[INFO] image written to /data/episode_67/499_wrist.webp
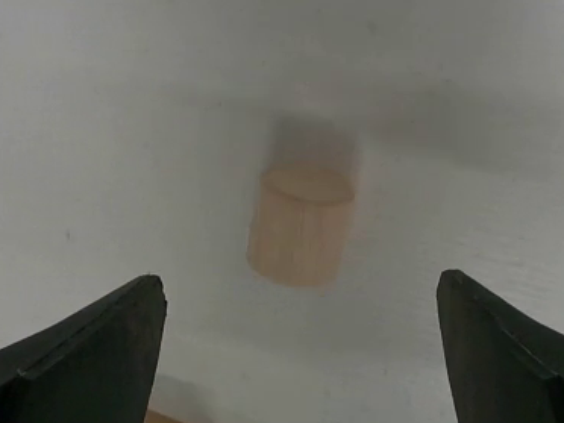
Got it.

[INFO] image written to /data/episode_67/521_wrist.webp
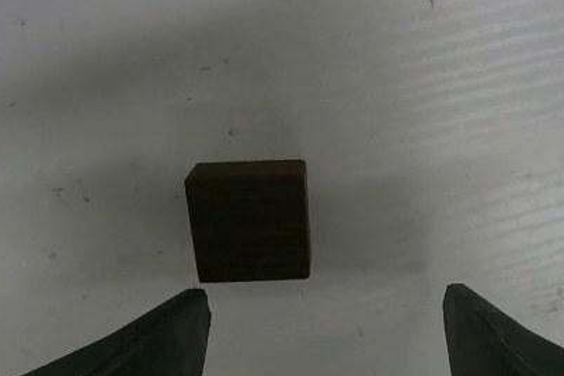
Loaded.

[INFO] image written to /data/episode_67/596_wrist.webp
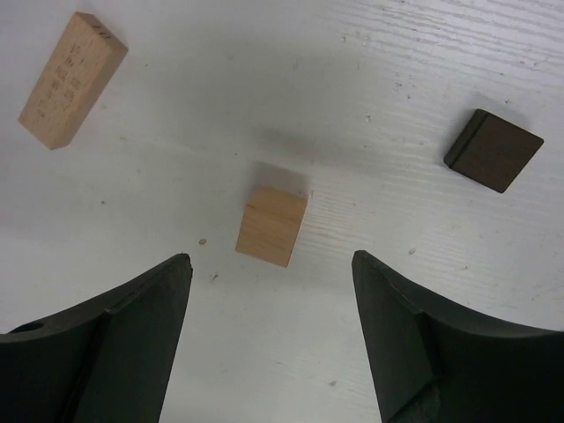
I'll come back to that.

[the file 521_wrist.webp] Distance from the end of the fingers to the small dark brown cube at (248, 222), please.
29 mm
